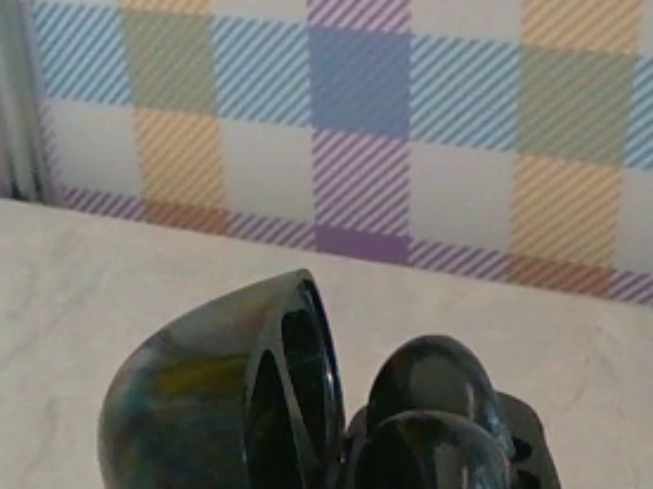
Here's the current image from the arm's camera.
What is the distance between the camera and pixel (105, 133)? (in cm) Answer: Around 89.2 cm.
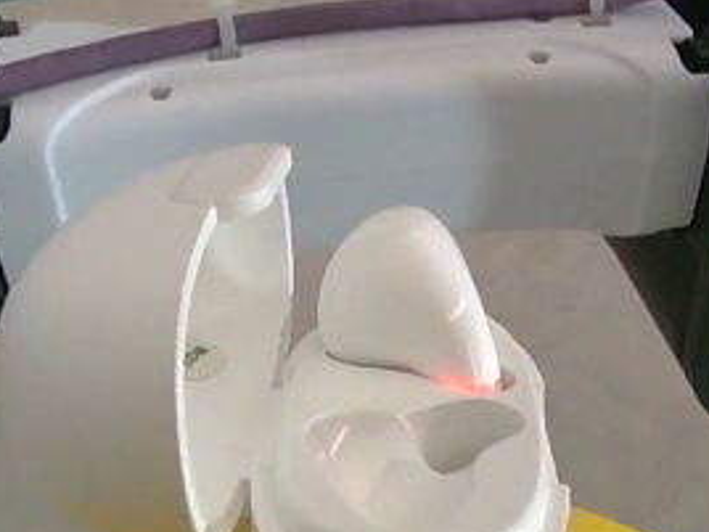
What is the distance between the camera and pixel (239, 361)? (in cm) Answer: Around 9.0 cm.
